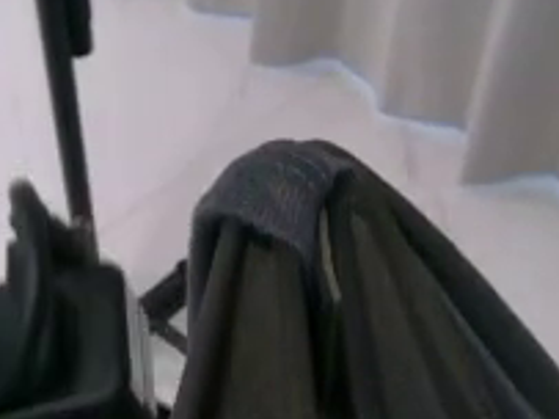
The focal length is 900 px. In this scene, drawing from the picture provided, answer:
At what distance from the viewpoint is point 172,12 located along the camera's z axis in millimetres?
1609

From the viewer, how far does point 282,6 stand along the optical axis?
1450 mm

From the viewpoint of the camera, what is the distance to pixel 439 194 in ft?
4.398

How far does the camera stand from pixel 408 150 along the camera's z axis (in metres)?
1.404

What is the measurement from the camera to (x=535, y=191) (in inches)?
53.21

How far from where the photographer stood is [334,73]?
1514mm

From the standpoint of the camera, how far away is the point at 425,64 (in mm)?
1376

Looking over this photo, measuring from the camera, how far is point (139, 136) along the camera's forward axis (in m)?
1.388
